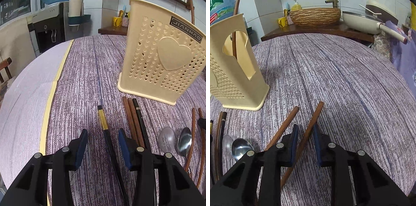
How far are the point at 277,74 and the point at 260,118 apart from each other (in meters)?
0.111

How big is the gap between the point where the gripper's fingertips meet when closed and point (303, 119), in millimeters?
17

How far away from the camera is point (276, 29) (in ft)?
2.044

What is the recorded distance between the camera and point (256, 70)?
135mm

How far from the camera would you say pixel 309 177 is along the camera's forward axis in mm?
93

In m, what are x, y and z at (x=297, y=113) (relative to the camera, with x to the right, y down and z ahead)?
(-0.023, 0.016, 0.146)

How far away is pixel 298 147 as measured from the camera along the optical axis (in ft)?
0.377

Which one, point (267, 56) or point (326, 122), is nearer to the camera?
point (326, 122)

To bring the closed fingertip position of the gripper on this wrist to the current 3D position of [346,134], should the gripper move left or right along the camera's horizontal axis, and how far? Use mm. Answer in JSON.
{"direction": "right", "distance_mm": 54}

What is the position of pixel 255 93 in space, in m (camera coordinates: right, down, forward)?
(-0.094, -0.016, 0.141)

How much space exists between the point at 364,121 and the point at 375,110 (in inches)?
1.29

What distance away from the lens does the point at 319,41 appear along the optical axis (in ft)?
1.020

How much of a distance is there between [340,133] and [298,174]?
0.250ft

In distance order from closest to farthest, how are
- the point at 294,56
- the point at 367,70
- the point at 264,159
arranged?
the point at 264,159
the point at 367,70
the point at 294,56

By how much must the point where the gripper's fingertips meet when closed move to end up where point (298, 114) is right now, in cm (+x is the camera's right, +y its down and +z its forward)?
(-1.2, -1.9, 1.6)

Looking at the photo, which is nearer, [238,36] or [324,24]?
[238,36]

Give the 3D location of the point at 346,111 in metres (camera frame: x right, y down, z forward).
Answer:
(0.050, 0.013, 0.142)

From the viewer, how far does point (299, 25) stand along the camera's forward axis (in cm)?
51.2

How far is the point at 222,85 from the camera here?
10.1 cm

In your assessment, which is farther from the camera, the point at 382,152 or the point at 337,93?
the point at 337,93

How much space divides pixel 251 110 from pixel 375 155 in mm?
214

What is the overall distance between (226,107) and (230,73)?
0.433ft

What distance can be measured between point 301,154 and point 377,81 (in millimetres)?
201

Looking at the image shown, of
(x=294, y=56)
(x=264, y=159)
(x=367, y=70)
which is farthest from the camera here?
(x=294, y=56)

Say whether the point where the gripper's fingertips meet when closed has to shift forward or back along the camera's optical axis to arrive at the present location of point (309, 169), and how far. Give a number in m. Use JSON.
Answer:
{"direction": "back", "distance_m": 0.030}

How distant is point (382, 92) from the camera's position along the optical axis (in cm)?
15.9

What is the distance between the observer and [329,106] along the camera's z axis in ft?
0.495
